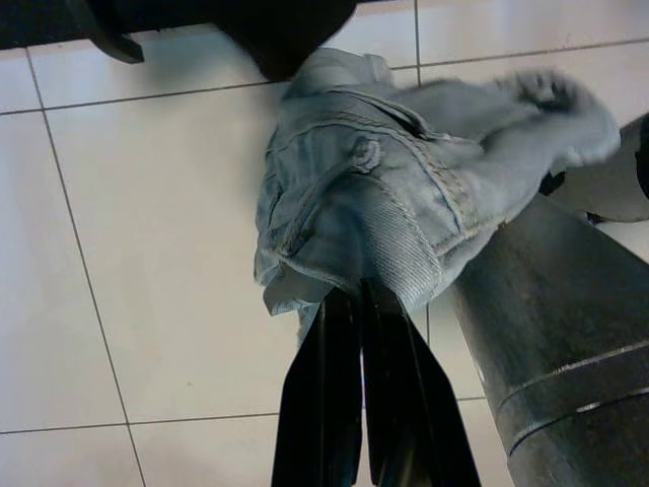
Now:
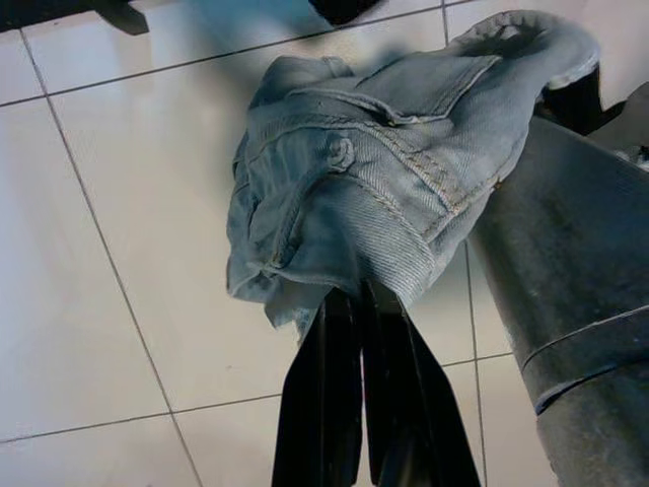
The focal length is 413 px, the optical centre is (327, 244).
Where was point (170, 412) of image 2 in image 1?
[127, 423]
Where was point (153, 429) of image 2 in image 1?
[108, 439]
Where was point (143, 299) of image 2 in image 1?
[112, 309]
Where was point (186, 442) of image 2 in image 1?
[139, 456]
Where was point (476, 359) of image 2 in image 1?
hidden
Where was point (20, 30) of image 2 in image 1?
[26, 49]
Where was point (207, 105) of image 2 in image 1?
[191, 133]
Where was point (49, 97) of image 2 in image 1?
[45, 111]
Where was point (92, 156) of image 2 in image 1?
[79, 169]
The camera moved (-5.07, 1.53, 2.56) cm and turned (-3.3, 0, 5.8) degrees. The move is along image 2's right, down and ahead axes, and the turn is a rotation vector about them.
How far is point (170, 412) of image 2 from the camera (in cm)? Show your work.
Same point in image 1: (127, 423)
Lens distortion: small
Corrected for the turn = (127, 423) rotated by (3.3, 0, -5.8) degrees = (149, 414)
Shift in x = 149 - 170 = -21 px
Pixels from centre = 149 - 327 = -178 px
Depth = (focal length * move right - pixels from centre * move ahead) / shift = (413 * (-5.07) - (-178) * 2.56) / (-21) = (-2093.91 - (-455.68)) / (-21) = -1638.23 / (-21) = 78.0 cm
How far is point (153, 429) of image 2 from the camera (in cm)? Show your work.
Same point in image 1: (108, 439)
Lens distortion: small
Corrected for the turn = (108, 439) rotated by (3.3, 0, -5.8) degrees = (133, 431)
Shift in x = 133 - 153 = -20 px
Pixels from centre = 133 - 327 = -194 px
Depth = (focal length * move right - pixels from centre * move ahead) / shift = (413 * (-5.07) - (-194) * 2.56) / (-20) = (-2093.91 - (-496.64)) / (-20) = -1597.27 / (-20) = 79.9 cm
